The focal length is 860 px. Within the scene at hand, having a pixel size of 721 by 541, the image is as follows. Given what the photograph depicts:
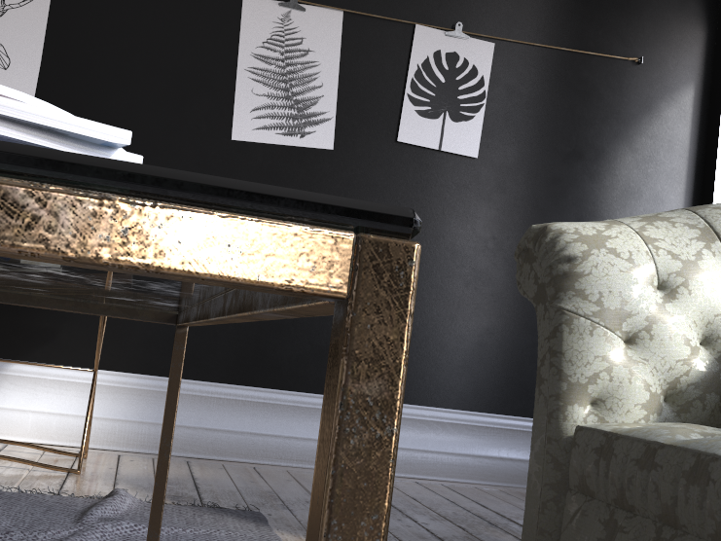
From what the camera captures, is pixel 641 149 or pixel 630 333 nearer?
pixel 630 333

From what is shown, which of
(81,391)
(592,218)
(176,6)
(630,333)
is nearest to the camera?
(630,333)

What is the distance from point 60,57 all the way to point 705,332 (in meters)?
2.82

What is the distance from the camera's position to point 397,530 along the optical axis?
2639mm

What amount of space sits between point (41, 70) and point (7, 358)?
1.23 meters

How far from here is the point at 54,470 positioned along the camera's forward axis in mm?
2945

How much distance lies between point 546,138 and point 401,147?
74 centimetres

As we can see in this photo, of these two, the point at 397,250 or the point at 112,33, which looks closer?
the point at 397,250

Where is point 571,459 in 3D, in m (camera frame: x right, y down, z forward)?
(0.49, 0.44, 2.02)

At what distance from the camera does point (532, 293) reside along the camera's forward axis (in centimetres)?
232

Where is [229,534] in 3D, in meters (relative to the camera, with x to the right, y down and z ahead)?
(-0.35, 0.70, 2.26)

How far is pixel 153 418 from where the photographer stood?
3657 mm

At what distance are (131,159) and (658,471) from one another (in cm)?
140

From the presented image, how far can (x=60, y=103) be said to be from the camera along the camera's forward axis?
3.67m

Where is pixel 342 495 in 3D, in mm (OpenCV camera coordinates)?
(-6, 76, 289)

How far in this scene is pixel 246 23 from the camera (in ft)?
12.8

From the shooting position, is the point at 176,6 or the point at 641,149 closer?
the point at 176,6

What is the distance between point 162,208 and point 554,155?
13.5ft

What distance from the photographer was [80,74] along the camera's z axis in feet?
12.1

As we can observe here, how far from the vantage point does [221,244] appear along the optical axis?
0.28 m

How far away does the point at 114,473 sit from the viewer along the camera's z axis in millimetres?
3023

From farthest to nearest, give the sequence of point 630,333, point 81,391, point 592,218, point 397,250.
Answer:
point 592,218 > point 81,391 > point 630,333 > point 397,250

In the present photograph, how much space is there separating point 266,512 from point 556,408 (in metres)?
1.03
